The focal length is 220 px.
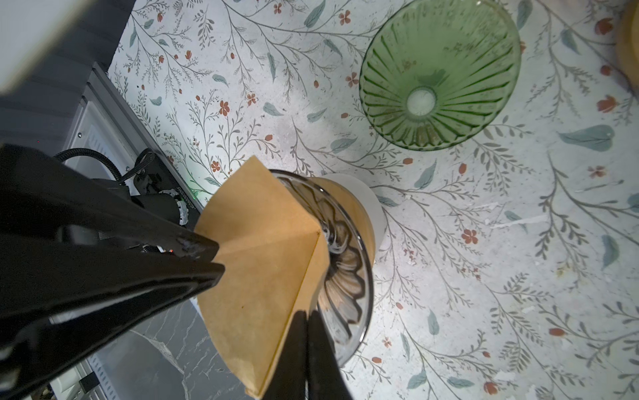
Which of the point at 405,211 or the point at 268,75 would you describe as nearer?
the point at 405,211

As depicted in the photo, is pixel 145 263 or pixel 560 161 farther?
pixel 560 161

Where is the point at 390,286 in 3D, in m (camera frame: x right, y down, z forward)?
(0.092, 0.095, 0.251)

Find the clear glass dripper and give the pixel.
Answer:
[345,277]

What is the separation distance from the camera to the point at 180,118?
345mm

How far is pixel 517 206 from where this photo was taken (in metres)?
0.203

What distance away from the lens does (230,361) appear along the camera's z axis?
0.118m

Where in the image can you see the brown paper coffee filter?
[263, 259]

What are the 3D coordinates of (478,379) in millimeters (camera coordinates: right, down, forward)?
(173, 174, 226)

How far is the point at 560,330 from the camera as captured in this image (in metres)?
0.199

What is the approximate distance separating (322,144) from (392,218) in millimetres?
111

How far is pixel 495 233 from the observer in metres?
0.211

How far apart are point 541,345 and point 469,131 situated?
20.7cm

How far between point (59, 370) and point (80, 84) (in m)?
0.547

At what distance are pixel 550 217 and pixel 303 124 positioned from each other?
0.826ft

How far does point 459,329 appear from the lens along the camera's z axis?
22.9cm

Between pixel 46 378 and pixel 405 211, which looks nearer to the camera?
pixel 46 378

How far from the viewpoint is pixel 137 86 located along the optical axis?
1.228 feet

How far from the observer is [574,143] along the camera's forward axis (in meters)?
0.186

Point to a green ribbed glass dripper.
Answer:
(439,72)
